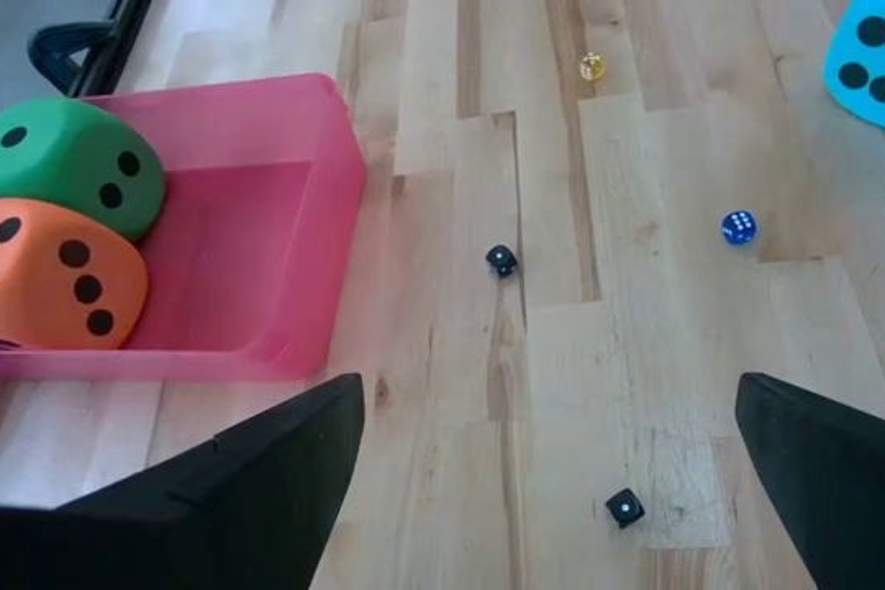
tcp to the bright green die located at (63,156) along the approach axis, how far
1) 14.2 centimetres 2) 23.3 centimetres
=> 2)
Measure how far the orange die located at (63,272) is from the gripper's fingertips.
1) 63.3 centimetres 2) 32.3 centimetres 3) 16.5 centimetres 4) 8.4 centimetres
=> 2)
Figure out whether the bright green die located at (63,156) lies left or right of the hand.
1) right 2) left
=> 2)
